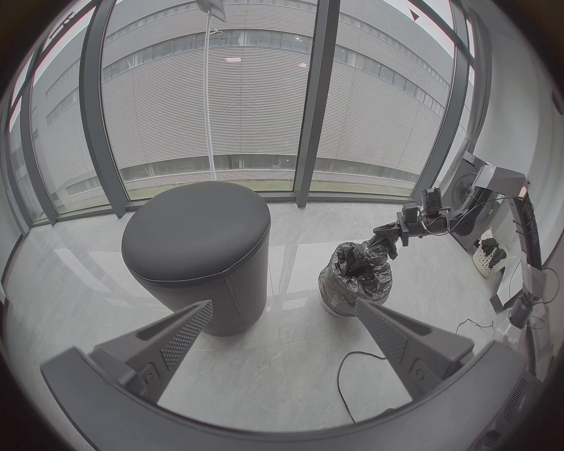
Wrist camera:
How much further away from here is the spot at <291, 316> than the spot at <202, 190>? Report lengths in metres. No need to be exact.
0.21
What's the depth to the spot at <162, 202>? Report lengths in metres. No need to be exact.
0.29
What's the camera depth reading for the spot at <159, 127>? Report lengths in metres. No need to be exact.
0.68
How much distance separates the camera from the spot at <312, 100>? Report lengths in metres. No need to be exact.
0.69
